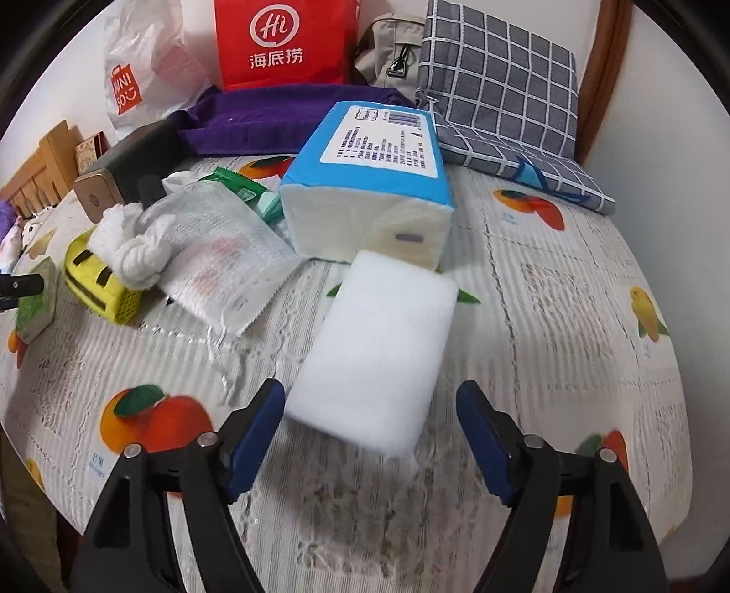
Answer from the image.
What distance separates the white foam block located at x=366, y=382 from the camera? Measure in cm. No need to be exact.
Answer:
11
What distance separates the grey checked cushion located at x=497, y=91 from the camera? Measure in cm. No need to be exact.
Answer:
28
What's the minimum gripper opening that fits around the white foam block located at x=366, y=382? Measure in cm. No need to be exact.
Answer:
5
